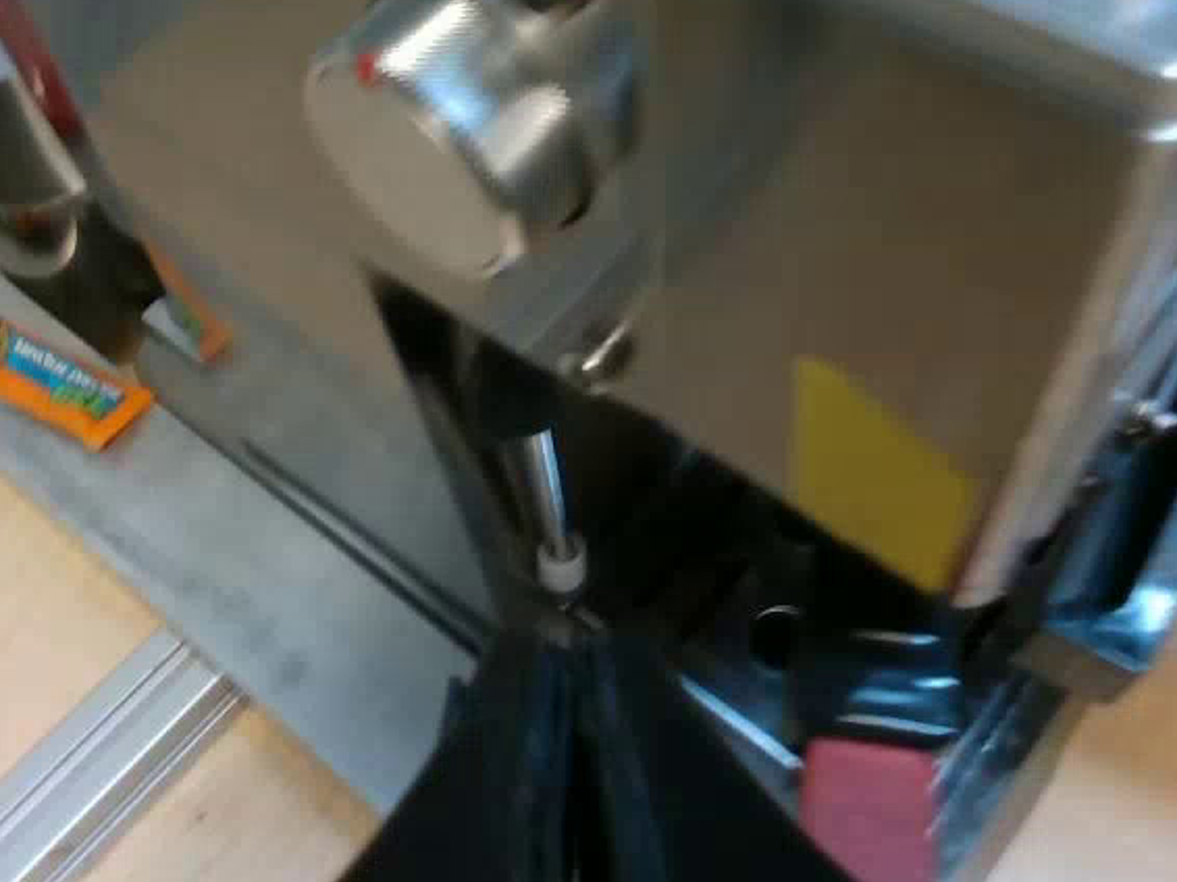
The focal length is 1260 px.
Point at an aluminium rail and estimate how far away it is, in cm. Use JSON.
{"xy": [59, 785], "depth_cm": 38.7}
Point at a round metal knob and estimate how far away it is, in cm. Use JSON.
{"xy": [464, 119], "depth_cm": 14.8}
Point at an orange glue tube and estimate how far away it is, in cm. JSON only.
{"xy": [38, 369], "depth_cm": 43.0}
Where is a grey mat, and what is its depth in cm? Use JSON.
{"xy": [265, 564], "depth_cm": 39.4}
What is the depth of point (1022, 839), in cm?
37.1
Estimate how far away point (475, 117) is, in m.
0.15
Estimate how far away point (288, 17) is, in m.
0.19
